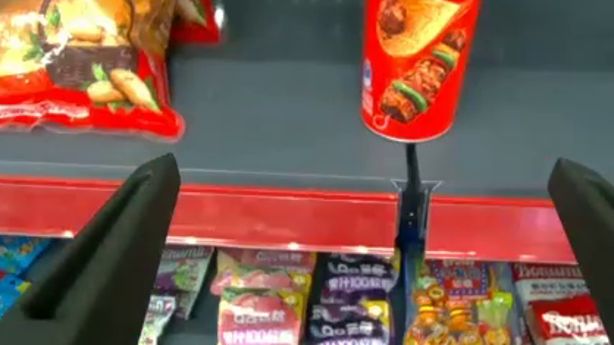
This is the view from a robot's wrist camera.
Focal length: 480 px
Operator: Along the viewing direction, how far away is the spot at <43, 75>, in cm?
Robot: 33.4 cm.
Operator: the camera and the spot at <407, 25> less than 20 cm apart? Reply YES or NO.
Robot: NO.
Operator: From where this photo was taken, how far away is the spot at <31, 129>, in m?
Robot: 0.344 m.
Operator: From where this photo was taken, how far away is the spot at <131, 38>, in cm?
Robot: 33.4 cm.
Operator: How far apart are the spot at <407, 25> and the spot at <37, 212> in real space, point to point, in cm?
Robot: 26.2 cm.
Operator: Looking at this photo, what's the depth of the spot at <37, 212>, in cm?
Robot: 32.2 cm.
